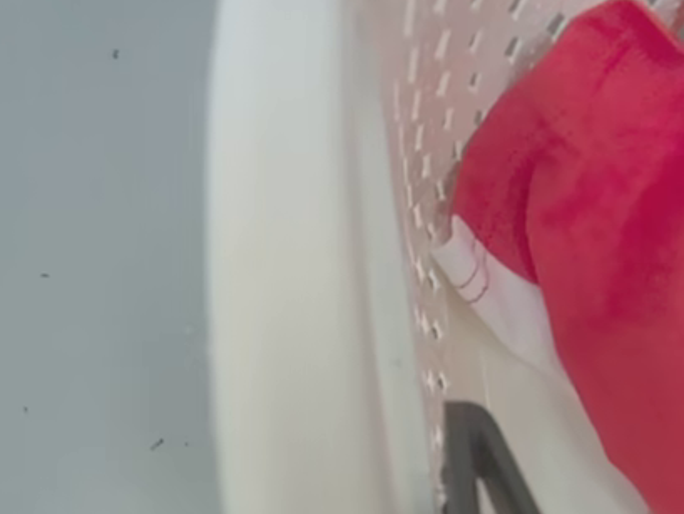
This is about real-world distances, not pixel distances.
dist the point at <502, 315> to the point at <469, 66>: 63 mm
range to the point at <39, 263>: 217 mm
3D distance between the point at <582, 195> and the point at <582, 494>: 73 mm
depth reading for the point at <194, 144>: 218 mm
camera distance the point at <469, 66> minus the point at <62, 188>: -51 mm
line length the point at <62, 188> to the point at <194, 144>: 36 mm
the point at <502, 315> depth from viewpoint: 199 mm
